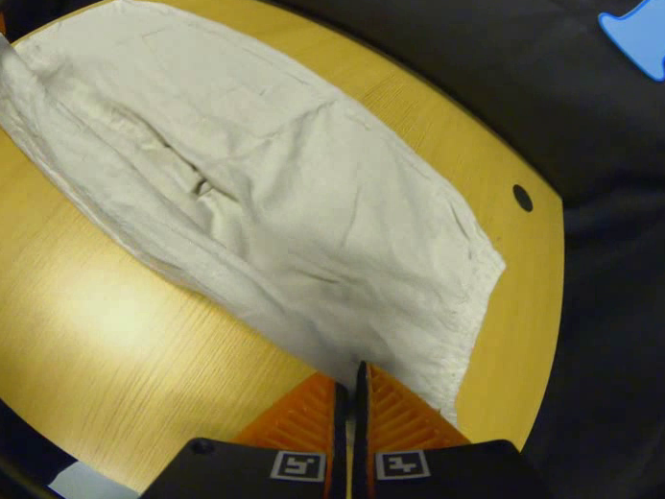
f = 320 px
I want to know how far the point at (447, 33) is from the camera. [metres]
Around 0.356 m.
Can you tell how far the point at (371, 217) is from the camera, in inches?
It's roughly 11.1 in from the lens.
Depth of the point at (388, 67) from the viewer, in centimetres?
It's about 43.9 cm away.
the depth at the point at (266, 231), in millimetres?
Somewhere near 238 mm.
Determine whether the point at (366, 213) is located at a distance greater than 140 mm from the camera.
yep
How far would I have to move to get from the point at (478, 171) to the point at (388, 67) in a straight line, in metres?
About 0.255 m apart.
